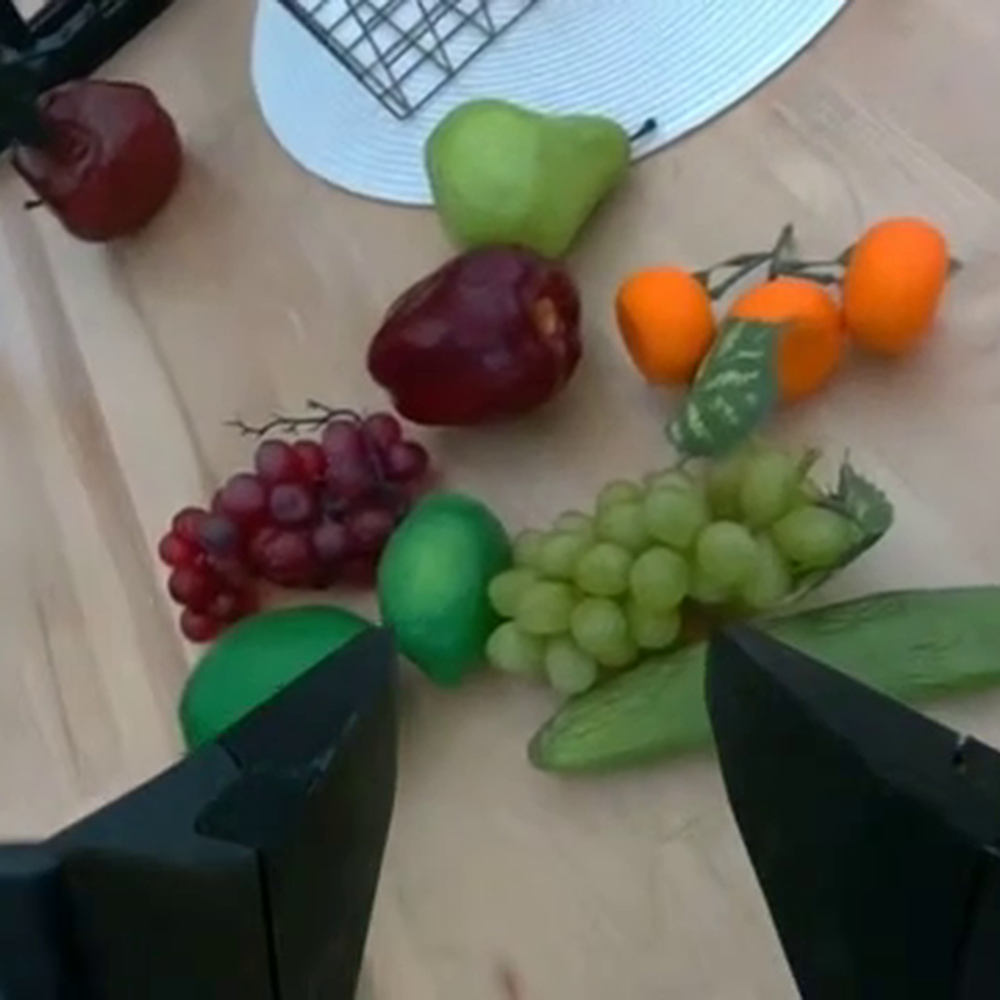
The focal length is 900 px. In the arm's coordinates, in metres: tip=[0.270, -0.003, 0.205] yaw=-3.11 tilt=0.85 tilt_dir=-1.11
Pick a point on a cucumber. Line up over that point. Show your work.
Cucumber: pixel (934, 643)
Spot straight below the gripper: (785, 790)
Offset right in the image ≈ 0.049 m
Offset up in the image ≈ 0.034 m
Image right, in the arm's axes = (cos(yaw), sin(yaw)) = (cos(-3.11), sin(-3.11)) = (-1.000, -0.032)
Image up, in the arm's axes = (-sin(yaw), cos(yaw)) = (0.032, -1.000)
Move = offset right × image right + offset up × image up = 0.049 × (-1.000, -0.032) + 0.034 × (0.032, -1.000) = (-0.048, -0.036) m
Goal = tip + move = (0.270, -0.003) + (-0.048, -0.036) = (0.222, -0.039) m
Length of the move = √((-0.048)² + (-0.036)²) = 0.060 m
Lined up before moving (within 0.02 m)? 0.060 ≥ 0.02, so no
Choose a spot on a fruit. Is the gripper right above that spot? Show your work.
Fruit: pixel (476, 345)
Spot straight below the gripper: (785, 790)
Offset right in the image ≈ -0.080 m
Offset up in the image ≈ 0.153 m
Image right, in the arm's axes = (cos(yaw), sin(yaw)) = (cos(-3.11), sin(-3.11)) = (-1.000, -0.032)
Image up, in the arm's axes = (-sin(yaw), cos(yaw)) = (0.032, -1.000)
Move = offset right × image right + offset up × image up = -0.080 × (-1.000, -0.032) + 0.153 × (0.032, -1.000) = (0.085, -0.150) m
Goal = tip + move = (0.270, -0.003) + (0.085, -0.150) = (0.355, -0.153) m
Length of the move = √(0.085² + (-0.150)²) = 0.172 m
Lined up (within 0.02 m)? 0.172 ≥ 0.02, so no
